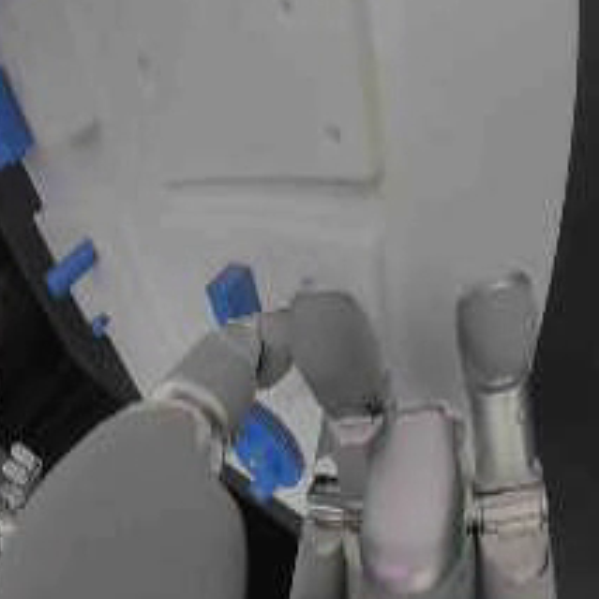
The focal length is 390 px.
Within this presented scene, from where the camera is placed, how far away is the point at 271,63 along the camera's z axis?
4.78 inches

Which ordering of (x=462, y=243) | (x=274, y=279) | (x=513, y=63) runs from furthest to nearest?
(x=274, y=279)
(x=462, y=243)
(x=513, y=63)

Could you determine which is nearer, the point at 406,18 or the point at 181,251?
the point at 406,18

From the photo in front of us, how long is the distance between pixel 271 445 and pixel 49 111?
212 mm

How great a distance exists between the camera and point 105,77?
0.174 meters

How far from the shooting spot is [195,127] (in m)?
0.155

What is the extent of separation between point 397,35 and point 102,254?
234mm

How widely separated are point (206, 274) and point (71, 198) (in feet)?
0.468

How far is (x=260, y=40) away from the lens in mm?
120

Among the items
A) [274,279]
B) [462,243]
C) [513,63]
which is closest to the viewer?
[513,63]

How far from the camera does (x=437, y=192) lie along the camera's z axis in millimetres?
119

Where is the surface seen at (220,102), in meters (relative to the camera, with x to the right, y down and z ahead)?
(-0.028, -0.061, 0.141)

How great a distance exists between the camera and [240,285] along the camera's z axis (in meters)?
0.167

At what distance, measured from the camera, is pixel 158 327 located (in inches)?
10.90

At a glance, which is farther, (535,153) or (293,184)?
(293,184)

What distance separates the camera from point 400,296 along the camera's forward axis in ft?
0.479

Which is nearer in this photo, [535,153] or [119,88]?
[535,153]

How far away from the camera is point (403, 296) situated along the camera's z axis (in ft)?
0.476

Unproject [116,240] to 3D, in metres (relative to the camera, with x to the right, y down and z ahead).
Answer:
(-0.122, -0.037, 0.247)

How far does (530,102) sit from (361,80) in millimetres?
47

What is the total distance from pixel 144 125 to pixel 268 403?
0.503ft

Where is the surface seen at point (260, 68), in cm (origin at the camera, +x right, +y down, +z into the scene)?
(-1.2, -6.3, 12.5)

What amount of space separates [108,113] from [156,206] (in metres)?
0.050
